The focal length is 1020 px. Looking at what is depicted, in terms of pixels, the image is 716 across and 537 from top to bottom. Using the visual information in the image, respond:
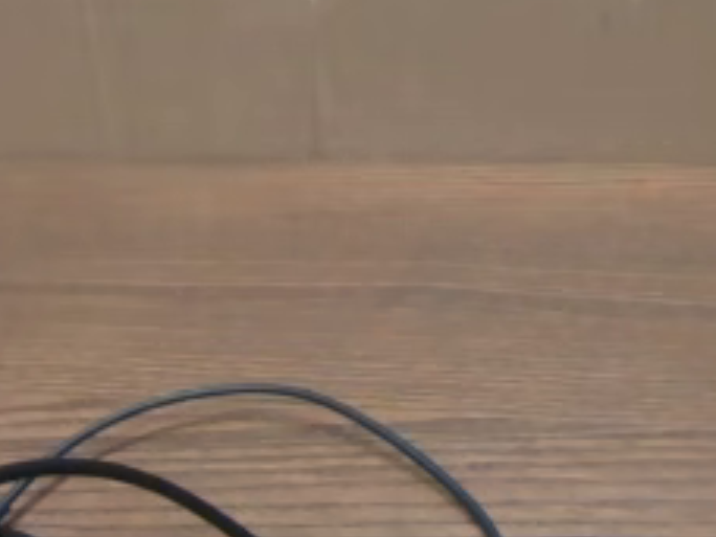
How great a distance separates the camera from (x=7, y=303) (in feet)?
1.751

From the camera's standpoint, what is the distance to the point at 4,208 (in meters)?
0.638

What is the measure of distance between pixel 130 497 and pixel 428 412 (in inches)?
4.70

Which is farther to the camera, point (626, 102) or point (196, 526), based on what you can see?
point (626, 102)

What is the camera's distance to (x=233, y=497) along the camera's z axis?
1.279 ft

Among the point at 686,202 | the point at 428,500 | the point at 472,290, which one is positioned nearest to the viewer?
the point at 428,500

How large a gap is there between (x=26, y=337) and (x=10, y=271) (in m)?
0.074

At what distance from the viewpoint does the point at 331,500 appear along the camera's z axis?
1.255 feet

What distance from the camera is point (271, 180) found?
64.4cm

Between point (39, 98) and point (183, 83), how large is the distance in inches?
4.05

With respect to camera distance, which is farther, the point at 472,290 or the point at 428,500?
the point at 472,290

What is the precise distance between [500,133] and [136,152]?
0.244m

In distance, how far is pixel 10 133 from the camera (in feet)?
2.314

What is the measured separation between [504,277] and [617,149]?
16.0cm

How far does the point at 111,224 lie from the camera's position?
60.7cm

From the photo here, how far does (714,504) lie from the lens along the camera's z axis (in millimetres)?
360

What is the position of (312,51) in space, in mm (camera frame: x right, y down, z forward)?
(-27, -135, 632)

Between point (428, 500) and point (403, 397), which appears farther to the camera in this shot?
point (403, 397)

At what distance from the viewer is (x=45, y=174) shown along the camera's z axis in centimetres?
68.4

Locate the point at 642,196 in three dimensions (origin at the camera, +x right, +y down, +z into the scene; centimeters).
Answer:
(16.7, -4.2, 58.3)

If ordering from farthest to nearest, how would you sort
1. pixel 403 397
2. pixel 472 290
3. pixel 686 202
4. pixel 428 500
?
1. pixel 686 202
2. pixel 472 290
3. pixel 403 397
4. pixel 428 500

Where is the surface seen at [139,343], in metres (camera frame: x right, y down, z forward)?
(-0.100, 0.034, 0.489)

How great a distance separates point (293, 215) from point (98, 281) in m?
0.117
